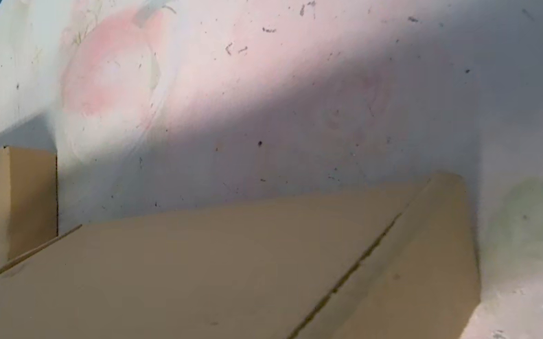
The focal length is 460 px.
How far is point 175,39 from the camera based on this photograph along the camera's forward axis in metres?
0.338

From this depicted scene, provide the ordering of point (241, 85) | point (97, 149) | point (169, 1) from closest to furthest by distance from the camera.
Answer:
point (241, 85), point (169, 1), point (97, 149)

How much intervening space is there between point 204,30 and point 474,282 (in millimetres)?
211

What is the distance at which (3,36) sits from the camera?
558mm

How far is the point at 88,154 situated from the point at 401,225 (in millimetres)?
311

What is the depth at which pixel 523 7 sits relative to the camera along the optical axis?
0.211 m

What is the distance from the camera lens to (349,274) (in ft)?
0.484

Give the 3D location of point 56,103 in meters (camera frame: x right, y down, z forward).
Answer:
(-0.221, -0.064, 0.455)

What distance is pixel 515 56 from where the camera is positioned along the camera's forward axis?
0.689 feet

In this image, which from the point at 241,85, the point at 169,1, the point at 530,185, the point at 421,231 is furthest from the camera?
the point at 169,1

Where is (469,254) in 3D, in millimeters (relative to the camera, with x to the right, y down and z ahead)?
(75, 33, 206)

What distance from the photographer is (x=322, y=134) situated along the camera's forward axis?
0.844ft

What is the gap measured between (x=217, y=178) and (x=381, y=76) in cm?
11.1

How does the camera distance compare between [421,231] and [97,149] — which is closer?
[421,231]

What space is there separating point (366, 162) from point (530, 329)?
0.295ft

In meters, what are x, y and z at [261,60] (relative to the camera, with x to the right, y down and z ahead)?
(-0.009, -0.058, 0.287)

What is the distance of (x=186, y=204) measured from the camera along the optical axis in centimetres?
31.8

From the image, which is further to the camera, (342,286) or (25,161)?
(25,161)

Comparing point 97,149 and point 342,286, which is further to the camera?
point 97,149

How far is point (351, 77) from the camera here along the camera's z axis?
250 millimetres

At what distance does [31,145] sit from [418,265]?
453 millimetres

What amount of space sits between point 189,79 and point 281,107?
0.272ft

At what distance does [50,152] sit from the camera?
17.26 inches
